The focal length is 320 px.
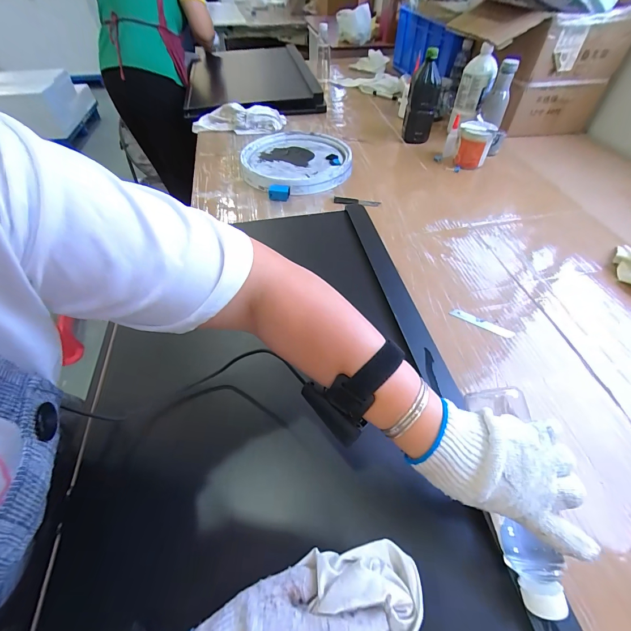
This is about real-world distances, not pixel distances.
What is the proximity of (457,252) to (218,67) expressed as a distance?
5.456ft

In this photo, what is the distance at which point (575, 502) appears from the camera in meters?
0.251

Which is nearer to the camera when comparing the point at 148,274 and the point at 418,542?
the point at 148,274

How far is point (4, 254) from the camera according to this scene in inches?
5.98

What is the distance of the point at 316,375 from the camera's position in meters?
0.267

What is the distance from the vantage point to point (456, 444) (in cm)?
24.8

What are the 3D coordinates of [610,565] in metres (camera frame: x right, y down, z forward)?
(0.305, 0.259, 0.327)

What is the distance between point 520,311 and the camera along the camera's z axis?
52.9 cm

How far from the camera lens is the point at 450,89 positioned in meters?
1.048

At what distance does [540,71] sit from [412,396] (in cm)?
108.4

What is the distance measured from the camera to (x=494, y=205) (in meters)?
0.845

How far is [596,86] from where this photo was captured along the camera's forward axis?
0.899 metres

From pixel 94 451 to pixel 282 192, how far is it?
0.611 meters

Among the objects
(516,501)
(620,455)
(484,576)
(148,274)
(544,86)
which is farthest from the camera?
(544,86)

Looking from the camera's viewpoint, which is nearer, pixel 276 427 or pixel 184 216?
pixel 184 216

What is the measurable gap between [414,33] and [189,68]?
104.2 centimetres

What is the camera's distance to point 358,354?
0.252 metres

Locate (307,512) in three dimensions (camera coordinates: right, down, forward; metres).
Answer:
(-0.009, 0.226, 0.361)

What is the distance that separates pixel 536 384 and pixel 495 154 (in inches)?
29.40

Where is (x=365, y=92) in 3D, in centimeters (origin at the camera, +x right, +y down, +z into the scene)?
(19.4, -86.6, 122.3)

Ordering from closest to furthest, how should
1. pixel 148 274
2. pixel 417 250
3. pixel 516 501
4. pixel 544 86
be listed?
1. pixel 148 274
2. pixel 516 501
3. pixel 417 250
4. pixel 544 86

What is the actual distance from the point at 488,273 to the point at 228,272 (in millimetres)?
557

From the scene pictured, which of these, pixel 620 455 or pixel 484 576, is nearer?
pixel 484 576
